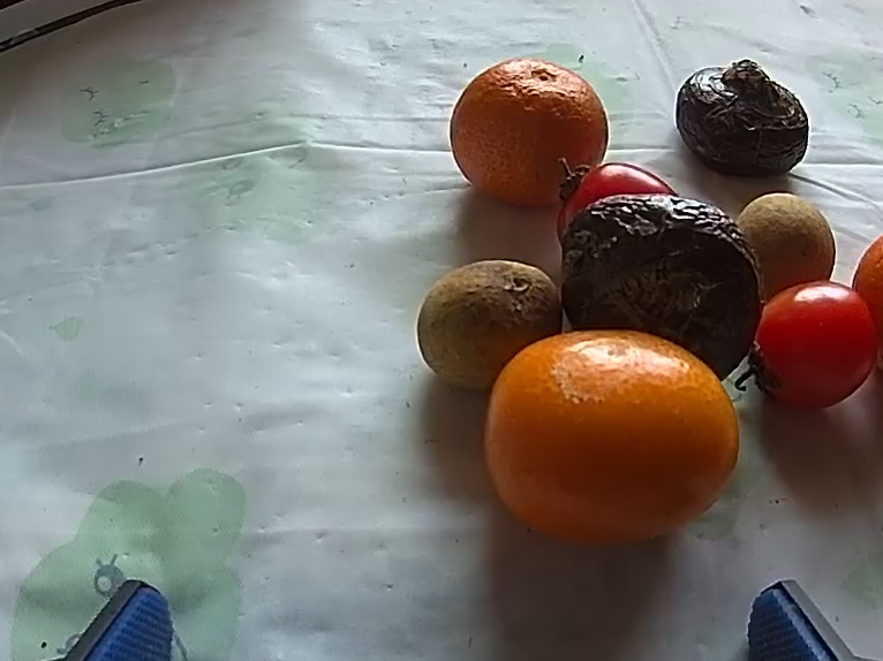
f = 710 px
**To slide the dark wrinkled avocado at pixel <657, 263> toward the centre of the photo, which side of it should I push, left or right?**
right

**Placing cropped thumbnails of the tomato at pixel <817, 336> and the dark wrinkled avocado side by side in their original left-to-right order, which would be at the left end, the dark wrinkled avocado or the tomato at pixel <817, 336>?**
the dark wrinkled avocado

**For someone being photographed and looking back at this camera, is the large orange at pixel <612, 434> on their right or left?**
left

**A speaker who always confuses left and right asks for 'the left one' of the tomato at pixel <817, 336> and the large orange at pixel <612, 434> in this picture. Which do they actually want, the tomato at pixel <817, 336> or the large orange at pixel <612, 434>?**
the tomato

